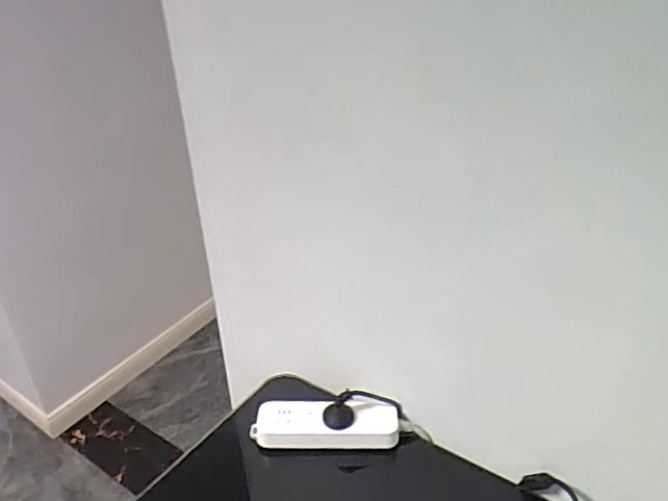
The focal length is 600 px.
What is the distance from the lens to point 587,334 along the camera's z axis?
1.750 feet

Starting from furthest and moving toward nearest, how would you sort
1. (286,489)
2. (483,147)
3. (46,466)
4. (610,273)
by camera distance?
(46,466) → (286,489) → (610,273) → (483,147)

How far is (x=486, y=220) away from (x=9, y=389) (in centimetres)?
203.2

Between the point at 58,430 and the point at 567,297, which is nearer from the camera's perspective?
the point at 567,297

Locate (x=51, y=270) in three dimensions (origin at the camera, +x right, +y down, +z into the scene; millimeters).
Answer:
(-768, 55, 1639)

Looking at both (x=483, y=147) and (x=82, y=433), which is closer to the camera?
(x=483, y=147)

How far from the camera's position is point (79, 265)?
1615mm

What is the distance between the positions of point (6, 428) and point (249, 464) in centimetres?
166.9

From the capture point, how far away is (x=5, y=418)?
2.057 metres

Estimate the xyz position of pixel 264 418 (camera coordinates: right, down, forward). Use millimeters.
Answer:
(-87, 212, 762)

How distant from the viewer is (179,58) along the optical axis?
0.720 metres

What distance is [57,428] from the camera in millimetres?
1922

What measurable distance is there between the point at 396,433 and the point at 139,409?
1.425 metres

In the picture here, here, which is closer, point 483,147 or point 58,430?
point 483,147

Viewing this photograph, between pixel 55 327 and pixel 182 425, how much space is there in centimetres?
49.2

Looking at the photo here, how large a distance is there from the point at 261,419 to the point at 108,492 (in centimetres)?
119.2

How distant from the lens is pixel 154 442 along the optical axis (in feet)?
6.192

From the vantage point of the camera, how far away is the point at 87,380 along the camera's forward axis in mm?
1994

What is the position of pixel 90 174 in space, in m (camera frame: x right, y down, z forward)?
(-0.536, -0.168, 1.324)

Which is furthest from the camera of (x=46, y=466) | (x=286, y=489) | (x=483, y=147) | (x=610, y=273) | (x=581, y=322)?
(x=46, y=466)

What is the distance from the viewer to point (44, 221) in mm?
1503

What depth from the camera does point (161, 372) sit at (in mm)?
1974
